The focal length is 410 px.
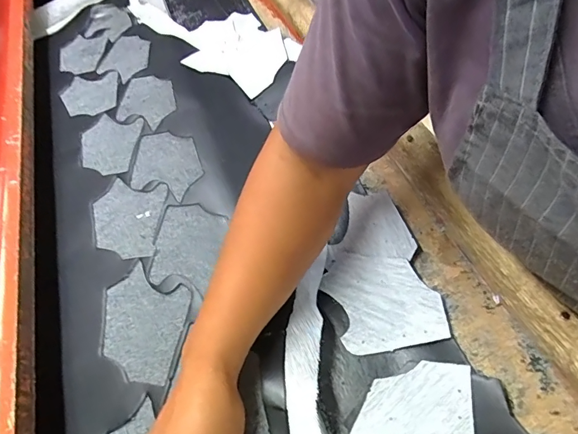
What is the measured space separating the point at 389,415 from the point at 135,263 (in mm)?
317

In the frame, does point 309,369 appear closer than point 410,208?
Yes

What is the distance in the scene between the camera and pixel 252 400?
36.5cm

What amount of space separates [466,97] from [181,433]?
30.6cm

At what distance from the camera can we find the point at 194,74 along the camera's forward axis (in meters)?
0.652

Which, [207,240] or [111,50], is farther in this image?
[111,50]

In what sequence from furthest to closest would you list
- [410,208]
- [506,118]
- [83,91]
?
[83,91] > [410,208] > [506,118]

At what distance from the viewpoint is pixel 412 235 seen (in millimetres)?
415

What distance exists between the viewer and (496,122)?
0.221m

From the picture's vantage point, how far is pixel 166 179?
1.755ft

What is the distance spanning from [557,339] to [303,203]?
231mm

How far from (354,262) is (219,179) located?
201 millimetres

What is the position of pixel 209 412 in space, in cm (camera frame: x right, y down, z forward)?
(-6.2, 15.1, 31.5)

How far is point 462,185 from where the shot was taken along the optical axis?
0.272m

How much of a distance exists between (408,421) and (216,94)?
493 mm

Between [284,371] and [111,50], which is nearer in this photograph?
[284,371]

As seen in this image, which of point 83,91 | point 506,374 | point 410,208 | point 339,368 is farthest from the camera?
point 83,91

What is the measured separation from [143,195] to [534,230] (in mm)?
445

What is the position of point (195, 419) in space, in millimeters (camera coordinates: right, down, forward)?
(-71, 154, 311)

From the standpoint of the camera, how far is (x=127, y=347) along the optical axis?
423 mm

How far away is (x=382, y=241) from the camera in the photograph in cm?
43.2

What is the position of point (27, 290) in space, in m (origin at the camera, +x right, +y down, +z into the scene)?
(-0.270, 0.076, 0.422)

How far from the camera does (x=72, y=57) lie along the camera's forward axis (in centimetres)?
75.1
